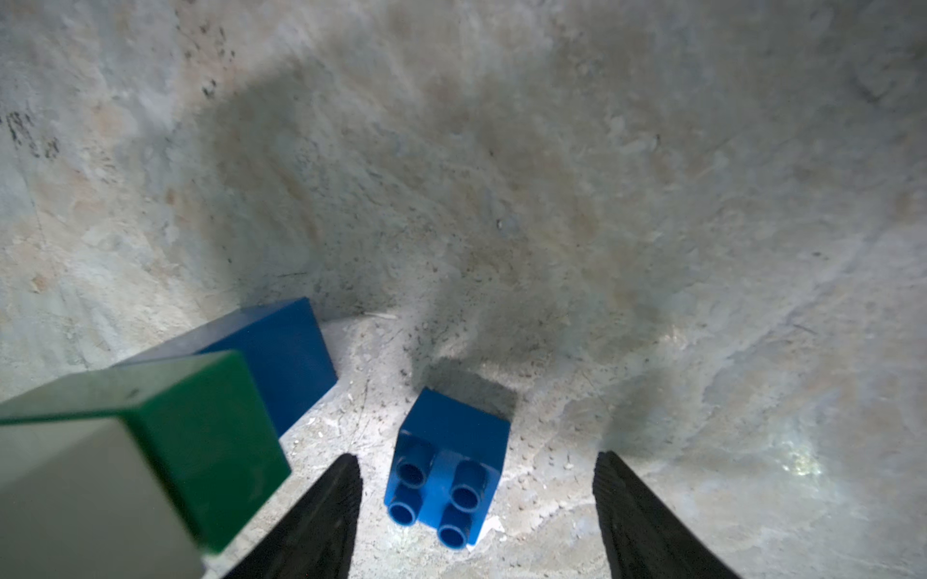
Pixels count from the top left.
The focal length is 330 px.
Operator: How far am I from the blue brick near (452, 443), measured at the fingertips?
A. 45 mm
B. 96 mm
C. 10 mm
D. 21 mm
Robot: C. 10 mm
